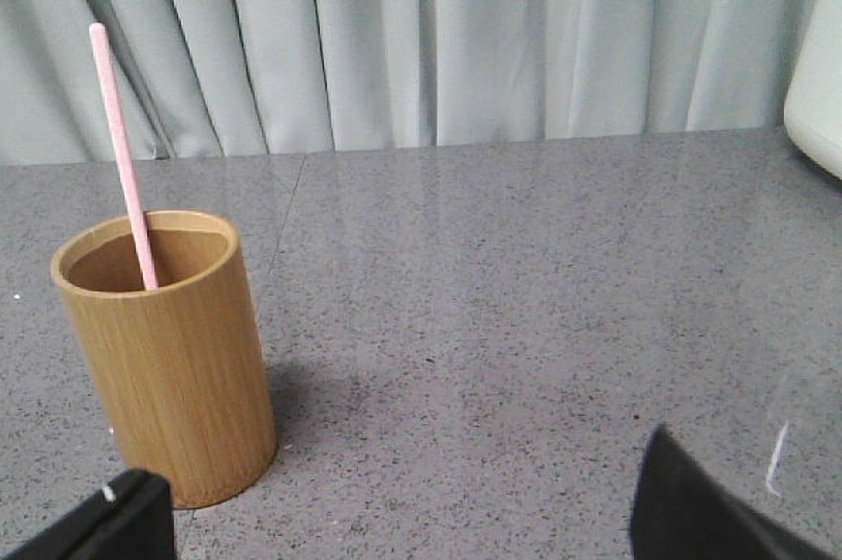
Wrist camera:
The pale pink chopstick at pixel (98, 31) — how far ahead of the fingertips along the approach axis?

25.2 cm

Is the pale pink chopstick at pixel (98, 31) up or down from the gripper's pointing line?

Up

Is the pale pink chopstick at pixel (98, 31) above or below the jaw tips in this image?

Above

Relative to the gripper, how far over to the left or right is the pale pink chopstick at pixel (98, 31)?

Left 13.7 cm

